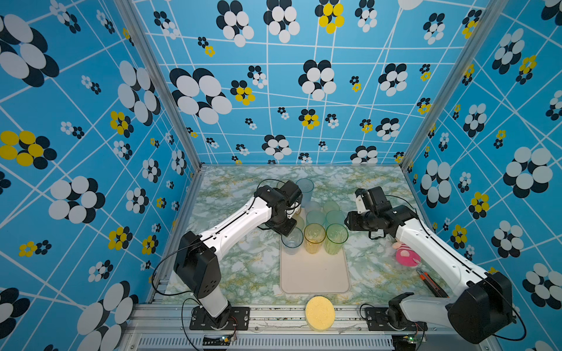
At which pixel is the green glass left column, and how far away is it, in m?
(335, 232), 0.830 m
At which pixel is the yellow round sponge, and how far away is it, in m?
(320, 315), 0.735 m
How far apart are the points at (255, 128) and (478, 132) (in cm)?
91.8
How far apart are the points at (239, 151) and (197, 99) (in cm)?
33.6
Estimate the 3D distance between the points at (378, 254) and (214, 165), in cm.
96.3
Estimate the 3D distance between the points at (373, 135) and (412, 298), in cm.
76.8
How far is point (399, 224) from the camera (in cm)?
54.6
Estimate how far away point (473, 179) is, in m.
0.81
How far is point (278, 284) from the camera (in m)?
0.82
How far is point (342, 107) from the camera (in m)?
1.00
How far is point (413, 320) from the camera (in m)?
0.61
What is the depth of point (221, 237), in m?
0.47
